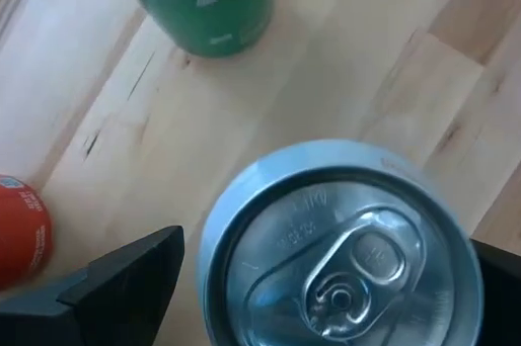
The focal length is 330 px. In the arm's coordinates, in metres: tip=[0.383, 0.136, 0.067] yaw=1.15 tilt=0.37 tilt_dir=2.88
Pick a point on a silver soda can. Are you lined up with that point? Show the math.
Silver soda can: at (341, 278)
Where the gripper would land: (307, 242)
Offset right in the picture ≈ 0.006 m
Offset up in the picture ≈ -0.001 m
Picture right, in the arm's axes = (cos(yaw), sin(yaw)) = (cos(1.15), sin(1.15)) = (0.408, 0.913)
Picture up, in the arm's axes = (-sin(yaw), cos(yaw)) = (-0.913, 0.408)
Move = offset right × picture right + offset up × picture up = 0.006 × (0.408, 0.913) + (-0.001) × (-0.913, 0.408) = (0.003, 0.005) m
New position = tip + move = (0.383, 0.136) + (0.003, 0.005) = (0.386, 0.141) m
Distance to move = √(0.003² + 0.005²) = 0.006 m
Lined up (within 0.02 m)? 0.006 < 0.02, so yes
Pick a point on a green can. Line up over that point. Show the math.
Green can: at (215, 26)
Where the gripper would land: (307, 242)
Offset right in the picture ≈ -0.038 m
Offset up in the picture ≈ 0.088 m
Picture right, in the arm's axes = (cos(yaw), sin(yaw)) = (cos(1.15), sin(1.15)) = (0.408, 0.913)
Picture up, in the arm's axes = (-sin(yaw), cos(yaw)) = (-0.913, 0.408)
Move = offset right × picture right + offset up × picture up = -0.038 × (0.408, 0.913) + 0.088 × (-0.913, 0.408) = (-0.096, 0.001) m
New position = tip + move = (0.383, 0.136) + (-0.096, 0.001) = (0.287, 0.137) m
Distance to move = √((-0.096)² + 0.001²) = 0.096 m
Lined up already (within 0.02 m)? 0.096 ≥ 0.02, so no
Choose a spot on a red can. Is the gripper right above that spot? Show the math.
Red can: at (1, 227)
Where the gripper would land: (307, 242)
Offset right in the picture ≈ -0.142 m
Offset up in the picture ≈ 0.000 m
Picture right, in the arm's axes = (cos(yaw), sin(yaw)) = (cos(1.15), sin(1.15)) = (0.408, 0.913)
Picture up, in the arm's axes = (-sin(yaw), cos(yaw)) = (-0.913, 0.408)
Move = offset right × picture right + offset up × picture up = -0.142 × (0.408, 0.913) + 0.000 × (-0.913, 0.408) = (-0.058, -0.130) m
New position = tip + move = (0.383, 0.136) + (-0.058, -0.130) = (0.325, 0.006) m
Distance to move = √((-0.058)² + (-0.130)²) = 0.142 m
Lined up (within 0.02 m)? 0.142 ≥ 0.02, so no
